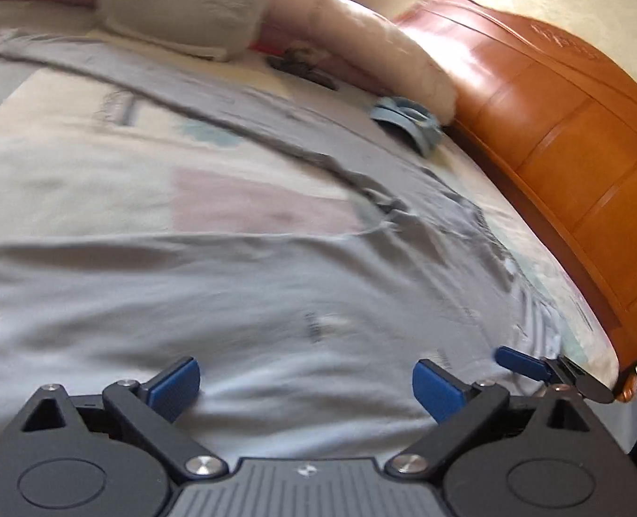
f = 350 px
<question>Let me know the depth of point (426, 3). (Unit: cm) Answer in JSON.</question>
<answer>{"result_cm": 139.3}</answer>
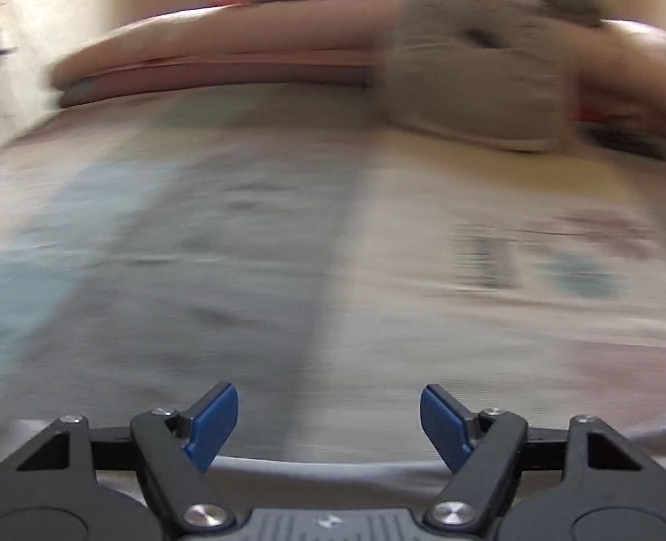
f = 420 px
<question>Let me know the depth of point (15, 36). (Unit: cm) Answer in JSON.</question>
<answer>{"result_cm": 112.8}</answer>
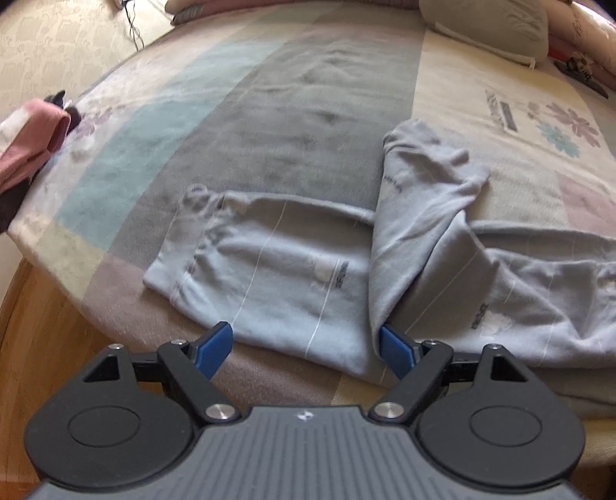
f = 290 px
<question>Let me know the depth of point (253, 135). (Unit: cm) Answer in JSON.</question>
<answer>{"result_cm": 27.0}</answer>
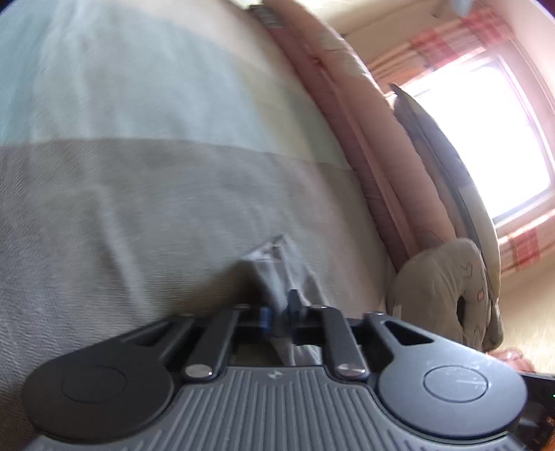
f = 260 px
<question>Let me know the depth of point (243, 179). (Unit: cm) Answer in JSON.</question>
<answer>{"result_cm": 16.9}</answer>
